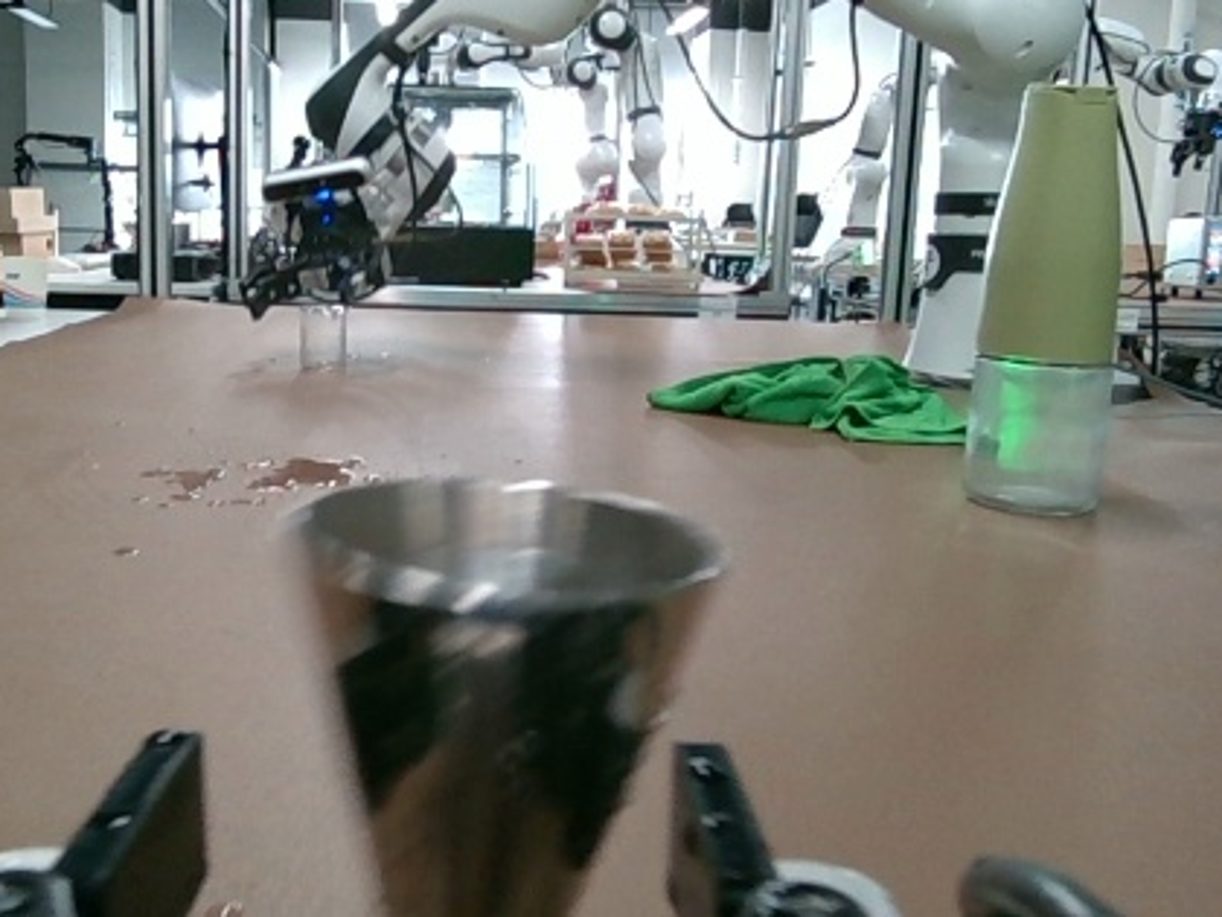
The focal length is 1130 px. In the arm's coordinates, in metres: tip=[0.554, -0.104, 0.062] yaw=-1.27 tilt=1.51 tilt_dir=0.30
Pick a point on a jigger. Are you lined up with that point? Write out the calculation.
Jigger: pixel (507, 621)
Where the gripper would land if lowered vertically: (435, 820)
Offset right in the image ≈ 0.010 m
Offset up in the image ≈ -0.041 m, after correcting for the viewing angle (in raw pixels, the point is above the landing spot)
Image right, in the arm's axes = (cos(yaw), sin(yaw)) = (cos(-1.27), sin(-1.27)) = (0.296, -0.955)
Image up, in the arm's axes = (-sin(yaw), cos(yaw)) = (0.955, 0.296)
Move = offset right * image right + offset up * image up = 0.010 * (0.296, -0.955) + (-0.041) * (0.955, 0.296) = (-0.036, -0.022) m
New position = tip + move = (0.554, -0.104) + (-0.036, -0.022) = (0.518, -0.126) m
Length of the move = sqrt((-0.036)^2 + (-0.022)^2) = 0.042 m
Lined up (within 0.02 m)? 0.042 >= 0.02, so no
